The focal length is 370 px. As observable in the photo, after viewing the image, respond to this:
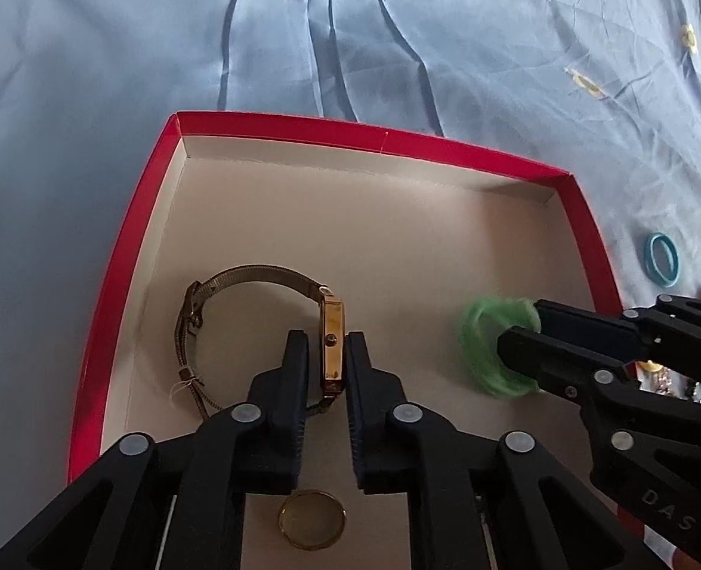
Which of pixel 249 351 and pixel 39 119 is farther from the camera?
pixel 39 119

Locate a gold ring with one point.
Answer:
(313,520)

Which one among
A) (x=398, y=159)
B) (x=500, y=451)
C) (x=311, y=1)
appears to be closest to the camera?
(x=500, y=451)

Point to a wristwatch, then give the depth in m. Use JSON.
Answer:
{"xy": [333, 344], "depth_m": 0.113}

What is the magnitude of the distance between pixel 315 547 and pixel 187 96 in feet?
0.837

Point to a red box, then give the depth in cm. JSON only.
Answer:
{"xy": [136, 239], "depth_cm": 11.7}

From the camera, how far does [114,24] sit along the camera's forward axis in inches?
7.51

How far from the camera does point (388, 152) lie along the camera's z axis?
0.163 m

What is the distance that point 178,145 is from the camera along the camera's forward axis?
0.466ft

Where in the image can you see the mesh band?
(198, 317)

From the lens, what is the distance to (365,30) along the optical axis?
236 millimetres

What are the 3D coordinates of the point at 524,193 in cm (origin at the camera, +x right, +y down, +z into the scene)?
(9.7, -4.8, 18.4)

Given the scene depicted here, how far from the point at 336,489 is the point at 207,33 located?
29.3 cm

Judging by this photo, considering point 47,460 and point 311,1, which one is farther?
point 311,1

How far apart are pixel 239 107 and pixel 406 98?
108mm

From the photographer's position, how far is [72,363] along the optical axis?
12.0cm

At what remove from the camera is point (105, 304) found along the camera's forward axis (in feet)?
0.325

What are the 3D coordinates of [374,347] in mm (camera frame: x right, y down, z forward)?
(9, 24, 140)

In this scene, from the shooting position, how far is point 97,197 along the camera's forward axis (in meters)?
0.156

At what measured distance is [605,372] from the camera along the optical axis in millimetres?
99

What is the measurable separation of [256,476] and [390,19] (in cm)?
31.5
